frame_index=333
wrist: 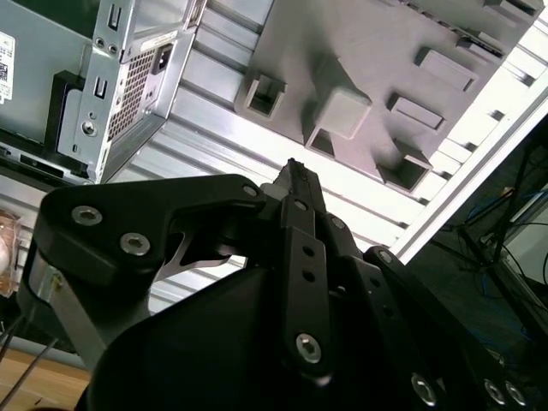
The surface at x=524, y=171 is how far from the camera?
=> roughly 49.4 inches
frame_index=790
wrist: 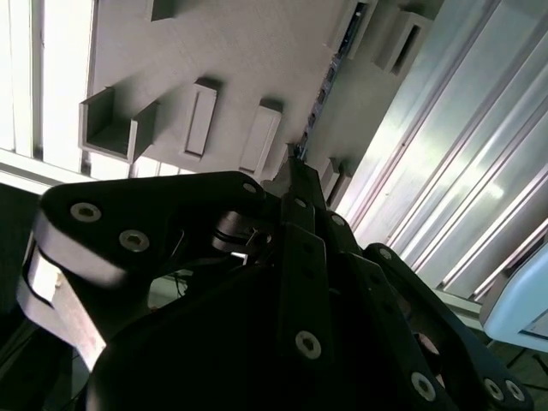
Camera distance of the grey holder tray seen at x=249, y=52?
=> roughly 9.0 inches
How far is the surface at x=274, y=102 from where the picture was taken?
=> roughly 9.6 inches
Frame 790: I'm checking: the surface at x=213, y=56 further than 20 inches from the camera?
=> no
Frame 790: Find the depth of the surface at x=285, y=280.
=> roughly 3.1 inches
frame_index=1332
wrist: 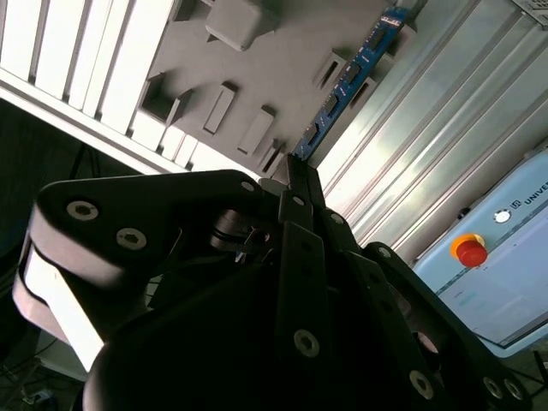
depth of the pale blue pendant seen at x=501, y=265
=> roughly 15.7 inches
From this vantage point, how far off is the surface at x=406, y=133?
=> roughly 14.4 inches
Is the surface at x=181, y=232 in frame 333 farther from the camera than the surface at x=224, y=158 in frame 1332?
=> no
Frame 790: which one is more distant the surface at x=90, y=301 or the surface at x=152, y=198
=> the surface at x=152, y=198
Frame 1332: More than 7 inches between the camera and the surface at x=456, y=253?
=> yes
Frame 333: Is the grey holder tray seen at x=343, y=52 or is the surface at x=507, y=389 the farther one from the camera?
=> the grey holder tray seen at x=343, y=52
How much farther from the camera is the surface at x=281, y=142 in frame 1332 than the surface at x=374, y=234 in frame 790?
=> 2.5 inches
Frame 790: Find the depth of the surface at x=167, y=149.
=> roughly 10.6 inches
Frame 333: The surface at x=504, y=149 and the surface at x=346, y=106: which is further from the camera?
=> the surface at x=504, y=149
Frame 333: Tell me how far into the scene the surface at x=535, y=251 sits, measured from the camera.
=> roughly 51.6 inches
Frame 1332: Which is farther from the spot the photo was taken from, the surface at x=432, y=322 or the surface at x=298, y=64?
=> the surface at x=298, y=64
